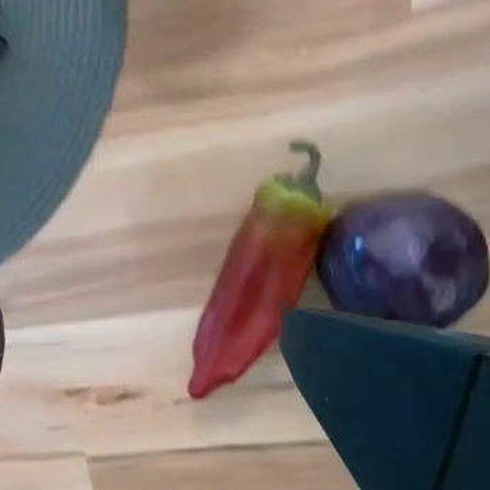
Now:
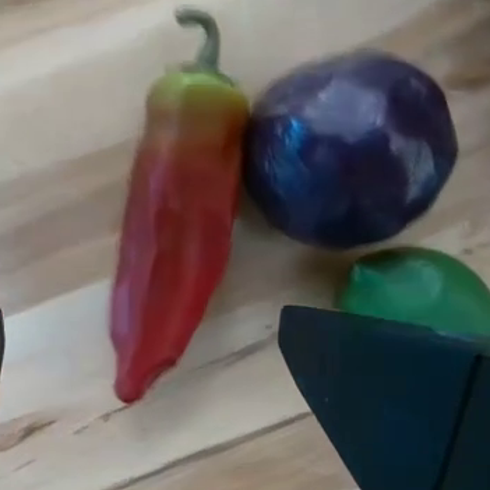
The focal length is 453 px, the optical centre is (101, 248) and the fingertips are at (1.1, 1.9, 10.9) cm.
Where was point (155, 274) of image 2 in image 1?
[233, 319]
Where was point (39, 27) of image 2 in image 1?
[190, 120]
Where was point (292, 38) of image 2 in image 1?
[387, 161]
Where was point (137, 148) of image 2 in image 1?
[241, 225]
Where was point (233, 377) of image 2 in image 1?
[279, 400]
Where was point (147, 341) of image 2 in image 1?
[218, 359]
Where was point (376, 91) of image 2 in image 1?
[421, 240]
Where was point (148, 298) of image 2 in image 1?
[226, 332]
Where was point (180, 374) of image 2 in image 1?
[239, 389]
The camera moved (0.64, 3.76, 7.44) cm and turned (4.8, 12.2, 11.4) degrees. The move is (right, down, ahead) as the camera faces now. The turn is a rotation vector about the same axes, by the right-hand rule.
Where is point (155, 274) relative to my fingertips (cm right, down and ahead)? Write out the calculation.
In image 1: (233, 319)
Lens distortion: small
With the camera's turn undone = (233, 319) rotated by (-4.8, -12.2, -11.4) degrees = (149, 337)
Parallax in y = 337 - 274 = 63 px
Pixels from centre = 337 - 248 = 89 px
Depth = (focal length × move down - pixels from centre × move ahead) / parallax = (453 × 3.76 - 89 × 7.44) / 63 = (1703.28 - 662.16) / 63 = 1041.12 / 63 = 16.5 cm
Right of the camera = (x - centre x) × depth / focal length = (155 - 101) × 16.5 / 453 = 2.0 cm
Down from the camera = (y - centre y) × depth / focal length = (274 - 248) × 16.5 / 453 = 0.9 cm
Offset = (right, down, depth) - fingertips = (2.0, 0.9, 16.5) - (1.1, 1.9, 10.9) = (0.9, -1.0, 5.6) cm
Is that point where the fingertips would close? no
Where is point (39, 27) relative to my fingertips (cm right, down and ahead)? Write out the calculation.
In image 1: (190, 120)
Lens distortion: small
With the camera's turn undone = (190, 120) rotated by (-4.8, -12.2, -11.4) degrees = (70, 156)
Parallax in y = 156 - 27 = 129 px
Pixels from centre = 156 - 248 = -92 px
Depth = (focal length × move down - pixels from centre × move ahead) / parallax = (453 × 3.76 - (-92) × 7.44) / 129 = (1703.28 - (-684.48)) / 129 = 2387.76 / 129 = 18.5 cm
Right of the camera = (x - centre x) × depth / focal length = (39 - 101) × 18.5 / 453 = -2.5 cm
Down from the camera = (y - centre y) × depth / focal length = (27 - 248) × 18.5 / 453 = -9.0 cm
Offset = (right, down, depth) - fingertips = (-2.5, -9.0, 18.5) - (1.1, 1.9, 10.9) = (-3.6, -10.9, 7.6) cm
Is that point where the fingertips would close? no
